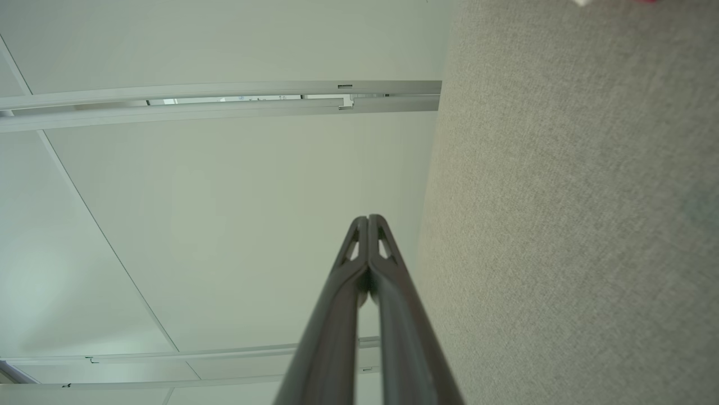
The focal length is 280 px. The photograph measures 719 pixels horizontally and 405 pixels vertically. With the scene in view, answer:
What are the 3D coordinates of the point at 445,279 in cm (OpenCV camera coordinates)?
(10.8, 9.4, 34.3)

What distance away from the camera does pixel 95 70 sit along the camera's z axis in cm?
52.3

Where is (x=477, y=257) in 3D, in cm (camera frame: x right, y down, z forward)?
(10.9, 4.9, 25.2)

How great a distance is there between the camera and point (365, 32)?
510mm

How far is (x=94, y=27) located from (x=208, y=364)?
1100 mm

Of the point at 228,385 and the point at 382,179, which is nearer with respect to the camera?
the point at 382,179

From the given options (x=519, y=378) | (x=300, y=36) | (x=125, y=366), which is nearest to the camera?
(x=519, y=378)

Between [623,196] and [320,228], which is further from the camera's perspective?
[320,228]

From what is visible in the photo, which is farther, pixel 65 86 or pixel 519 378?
pixel 65 86

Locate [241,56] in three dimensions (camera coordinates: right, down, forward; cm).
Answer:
(-22.4, -28.1, 52.2)

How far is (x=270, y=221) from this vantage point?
72.0 centimetres

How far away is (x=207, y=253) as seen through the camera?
2.518ft

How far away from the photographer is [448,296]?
0.335 metres

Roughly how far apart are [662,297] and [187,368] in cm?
137.4

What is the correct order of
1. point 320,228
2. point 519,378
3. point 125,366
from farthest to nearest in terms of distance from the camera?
point 125,366 → point 320,228 → point 519,378

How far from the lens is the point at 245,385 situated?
42.96 inches

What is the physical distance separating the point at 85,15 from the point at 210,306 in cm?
79.5

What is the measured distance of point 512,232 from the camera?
0.199m

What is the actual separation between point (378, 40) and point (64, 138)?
71.0 centimetres

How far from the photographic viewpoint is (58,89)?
1.758 feet

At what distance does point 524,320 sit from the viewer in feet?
0.634

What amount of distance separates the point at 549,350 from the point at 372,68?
52.5 centimetres

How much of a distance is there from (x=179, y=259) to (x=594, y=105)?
917 mm
